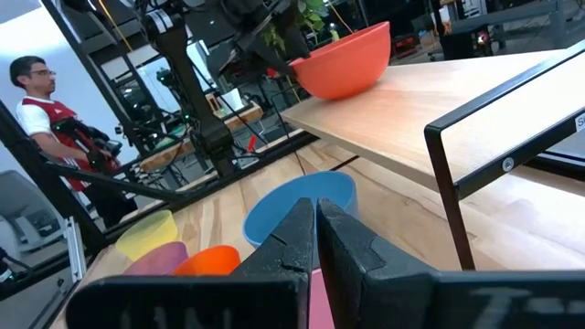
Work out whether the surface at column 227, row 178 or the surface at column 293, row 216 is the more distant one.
The surface at column 227, row 178.
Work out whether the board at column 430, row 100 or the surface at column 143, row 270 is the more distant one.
The surface at column 143, row 270.
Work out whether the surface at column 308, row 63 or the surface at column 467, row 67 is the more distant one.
The surface at column 308, row 63.
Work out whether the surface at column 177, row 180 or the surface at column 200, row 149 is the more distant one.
The surface at column 177, row 180.
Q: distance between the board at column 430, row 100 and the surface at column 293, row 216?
23.4 centimetres.
